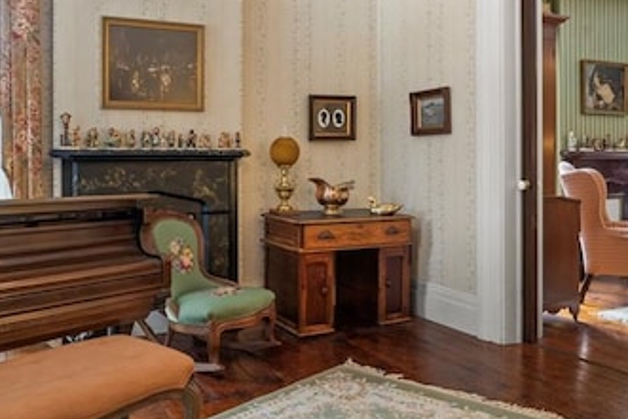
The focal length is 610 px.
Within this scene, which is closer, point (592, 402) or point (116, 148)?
point (592, 402)

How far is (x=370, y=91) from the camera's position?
5201 mm

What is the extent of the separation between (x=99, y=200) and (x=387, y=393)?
68.2 inches

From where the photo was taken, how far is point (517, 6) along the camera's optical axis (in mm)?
3987

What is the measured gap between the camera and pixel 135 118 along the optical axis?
4.10 meters

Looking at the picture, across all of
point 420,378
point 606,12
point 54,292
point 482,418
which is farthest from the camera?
point 606,12

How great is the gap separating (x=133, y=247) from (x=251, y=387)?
111 centimetres

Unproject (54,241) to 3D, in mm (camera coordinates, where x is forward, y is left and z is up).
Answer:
(2312, 1019, -125)

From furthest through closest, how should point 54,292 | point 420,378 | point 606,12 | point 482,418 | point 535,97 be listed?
point 606,12, point 535,97, point 420,378, point 482,418, point 54,292

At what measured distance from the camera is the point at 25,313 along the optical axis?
82.4 inches

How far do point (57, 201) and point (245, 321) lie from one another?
5.17 feet

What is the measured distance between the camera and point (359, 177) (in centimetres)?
520

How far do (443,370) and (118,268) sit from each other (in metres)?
2.01

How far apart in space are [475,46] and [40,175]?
3042 millimetres

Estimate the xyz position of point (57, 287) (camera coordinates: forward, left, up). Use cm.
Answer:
(218, 94, -28)

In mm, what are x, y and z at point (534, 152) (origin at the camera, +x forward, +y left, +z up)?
(4150, -1452, 386)

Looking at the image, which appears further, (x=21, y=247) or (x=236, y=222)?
(x=236, y=222)

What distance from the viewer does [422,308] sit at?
188 inches

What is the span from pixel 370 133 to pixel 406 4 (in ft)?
3.58

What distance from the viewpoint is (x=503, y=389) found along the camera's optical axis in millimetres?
3275

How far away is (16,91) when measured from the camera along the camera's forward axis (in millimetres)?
3699

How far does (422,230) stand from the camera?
15.8 feet

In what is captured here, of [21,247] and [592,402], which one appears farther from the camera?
[592,402]
